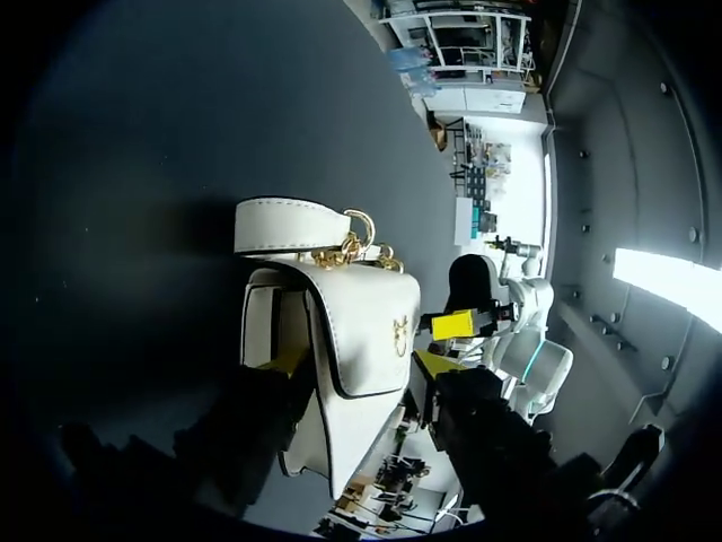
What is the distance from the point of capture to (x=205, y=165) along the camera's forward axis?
0.087 m

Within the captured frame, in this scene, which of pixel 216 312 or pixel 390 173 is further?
pixel 390 173

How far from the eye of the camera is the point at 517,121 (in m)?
3.464

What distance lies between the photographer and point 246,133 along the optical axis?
103mm

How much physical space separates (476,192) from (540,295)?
16.612 feet

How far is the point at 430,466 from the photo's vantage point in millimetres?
4013

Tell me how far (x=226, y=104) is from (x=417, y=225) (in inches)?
16.08

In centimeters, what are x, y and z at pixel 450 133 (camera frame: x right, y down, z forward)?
(204.7, -307.0, 454.3)

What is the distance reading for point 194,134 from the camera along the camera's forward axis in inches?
3.01

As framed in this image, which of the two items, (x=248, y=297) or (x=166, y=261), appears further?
(x=248, y=297)

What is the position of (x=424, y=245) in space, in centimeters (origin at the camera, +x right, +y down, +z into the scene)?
(14.7, -5.3, 53.4)

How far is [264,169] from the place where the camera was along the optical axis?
0.120m

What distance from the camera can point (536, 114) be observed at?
125.50 inches

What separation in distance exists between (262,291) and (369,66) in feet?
0.906

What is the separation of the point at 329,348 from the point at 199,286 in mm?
68

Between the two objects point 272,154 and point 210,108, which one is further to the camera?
point 272,154

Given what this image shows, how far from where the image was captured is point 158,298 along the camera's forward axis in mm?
74

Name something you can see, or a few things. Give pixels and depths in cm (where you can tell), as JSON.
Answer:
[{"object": "white strap", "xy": [288, 226], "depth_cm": 9.3}, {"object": "gold chain", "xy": [352, 252]}]
